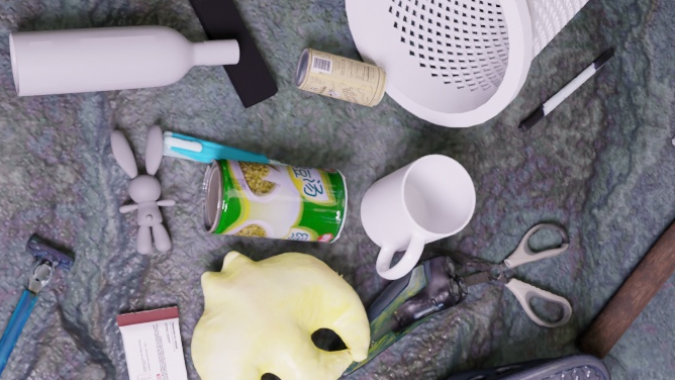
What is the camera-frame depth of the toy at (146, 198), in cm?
81.6
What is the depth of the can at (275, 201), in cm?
83.2
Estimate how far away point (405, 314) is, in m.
0.839
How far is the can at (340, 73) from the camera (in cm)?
87.8
